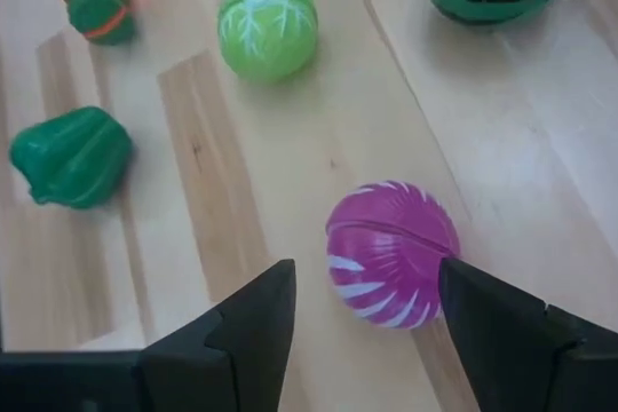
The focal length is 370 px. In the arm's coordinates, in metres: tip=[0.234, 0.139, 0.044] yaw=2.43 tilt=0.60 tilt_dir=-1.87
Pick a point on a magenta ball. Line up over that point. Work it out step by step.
Magenta ball: at (391, 234)
Going straight down, the gripper lands at: (376, 272)
Gap right in the image ≈ 0.005 m
Gap up in the image ≈ 0.012 m
Image right, in the arm's axes = (cos(yaw), sin(yaw)) = (cos(2.43), sin(2.43)) = (-0.757, 0.653)
Image up, in the arm's axes = (-sin(yaw), cos(yaw)) = (-0.653, -0.757)
Move = gap right · image right + gap up · image up = 0.005 · (-0.757, 0.653) + 0.012 · (-0.653, -0.757) = (-0.012, -0.006) m
New position = tip + move = (0.234, 0.139) + (-0.012, -0.006) = (0.222, 0.133) m
Length of the move = √((-0.012)² + (-0.006)²) = 0.013 m
Lined up to begin with (within 0.02 m)? 0.013 < 0.02, so yes
